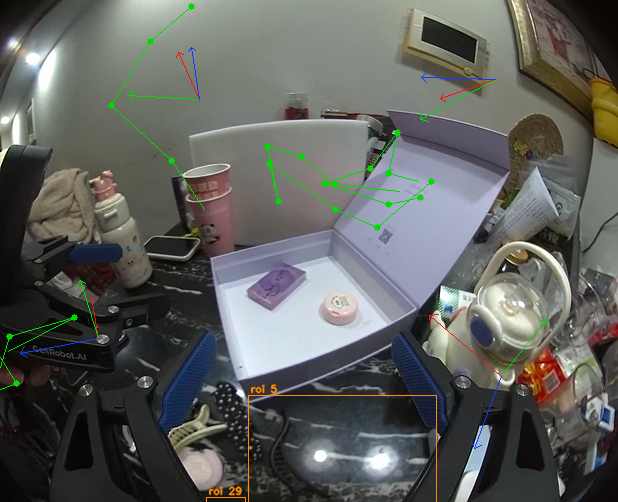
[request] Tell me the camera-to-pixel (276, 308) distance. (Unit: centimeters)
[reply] about 35 cm
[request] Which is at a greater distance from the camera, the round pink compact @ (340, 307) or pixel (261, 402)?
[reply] the round pink compact @ (340, 307)
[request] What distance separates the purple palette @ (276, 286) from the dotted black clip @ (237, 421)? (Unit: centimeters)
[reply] about 21 cm
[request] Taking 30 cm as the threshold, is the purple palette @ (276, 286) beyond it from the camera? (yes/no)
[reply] yes
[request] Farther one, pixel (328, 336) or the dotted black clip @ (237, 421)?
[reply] pixel (328, 336)
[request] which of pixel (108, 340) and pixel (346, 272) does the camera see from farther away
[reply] pixel (346, 272)
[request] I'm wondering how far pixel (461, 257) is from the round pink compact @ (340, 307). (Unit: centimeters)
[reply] about 17 cm
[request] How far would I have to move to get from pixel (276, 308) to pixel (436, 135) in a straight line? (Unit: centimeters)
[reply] about 36 cm
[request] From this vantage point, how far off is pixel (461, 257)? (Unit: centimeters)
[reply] about 24 cm
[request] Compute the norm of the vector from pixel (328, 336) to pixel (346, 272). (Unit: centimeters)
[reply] about 14 cm
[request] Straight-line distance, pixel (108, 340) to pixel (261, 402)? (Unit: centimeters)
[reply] about 20 cm
